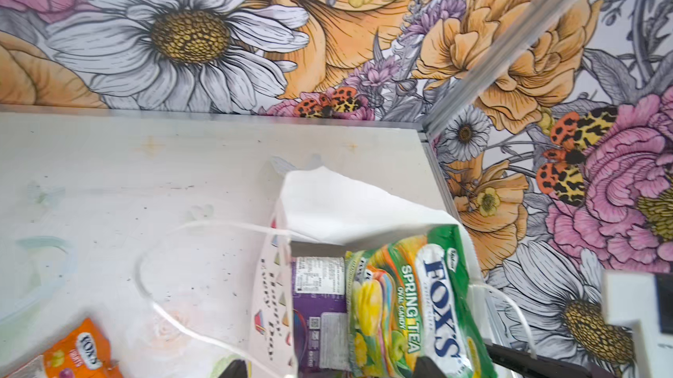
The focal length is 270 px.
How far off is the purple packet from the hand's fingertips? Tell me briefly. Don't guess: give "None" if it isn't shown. Estimated at 20.5 cm.
